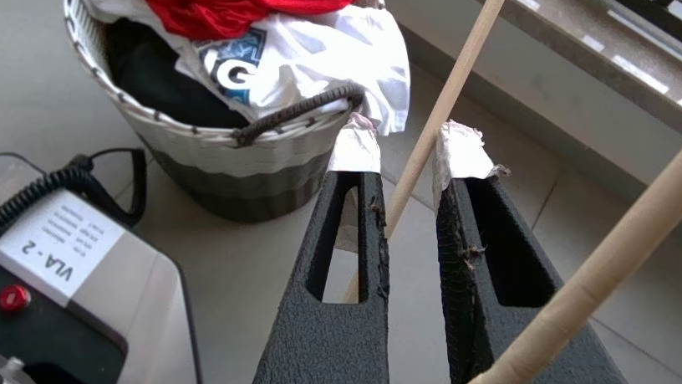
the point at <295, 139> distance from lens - 58.9 centimeters
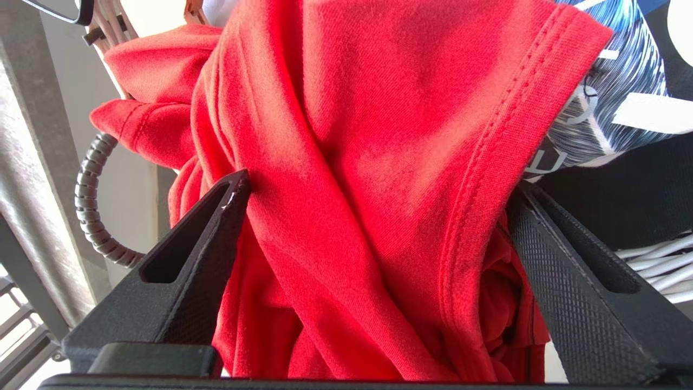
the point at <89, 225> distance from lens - 21.8 centimeters
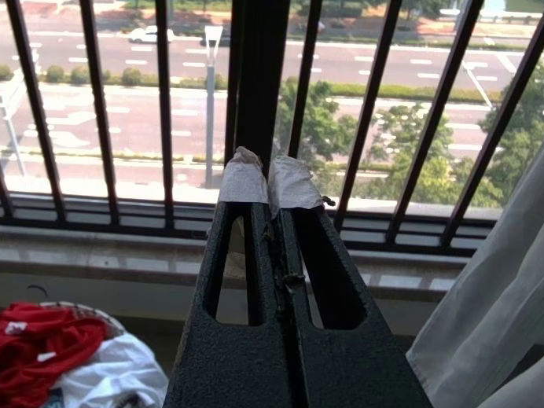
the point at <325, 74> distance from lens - 95.0 centimeters
